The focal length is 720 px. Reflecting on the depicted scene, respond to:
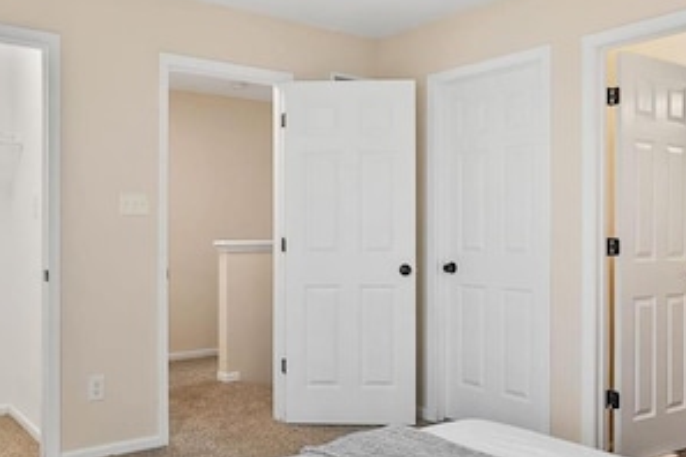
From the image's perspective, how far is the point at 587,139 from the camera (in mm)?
3646

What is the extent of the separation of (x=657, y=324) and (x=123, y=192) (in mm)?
2828

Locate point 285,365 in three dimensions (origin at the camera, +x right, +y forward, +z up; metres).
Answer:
(-0.36, 4.28, -0.82)

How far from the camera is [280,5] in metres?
4.00

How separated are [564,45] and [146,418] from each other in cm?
284

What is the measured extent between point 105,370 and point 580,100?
2.70 meters

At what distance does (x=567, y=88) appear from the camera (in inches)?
147

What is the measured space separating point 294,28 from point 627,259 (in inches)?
88.5

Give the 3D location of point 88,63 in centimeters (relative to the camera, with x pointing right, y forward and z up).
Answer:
(-127, 346, 82)

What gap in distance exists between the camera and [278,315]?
4342 millimetres

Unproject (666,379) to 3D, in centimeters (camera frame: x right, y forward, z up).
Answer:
(166, 394, -79)

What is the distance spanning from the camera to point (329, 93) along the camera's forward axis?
4.30 m

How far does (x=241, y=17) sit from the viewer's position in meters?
4.06

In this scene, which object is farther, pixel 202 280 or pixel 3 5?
pixel 202 280

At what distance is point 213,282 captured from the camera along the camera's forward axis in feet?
21.3

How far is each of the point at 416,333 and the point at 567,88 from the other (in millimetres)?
1662

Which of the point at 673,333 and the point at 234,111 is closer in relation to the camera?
the point at 673,333

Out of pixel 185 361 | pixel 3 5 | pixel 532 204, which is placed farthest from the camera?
pixel 185 361

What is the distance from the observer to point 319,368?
4269 mm

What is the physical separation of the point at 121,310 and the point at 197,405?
127 centimetres

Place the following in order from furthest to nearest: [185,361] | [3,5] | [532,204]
[185,361] > [532,204] > [3,5]

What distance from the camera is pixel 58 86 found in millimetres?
3338
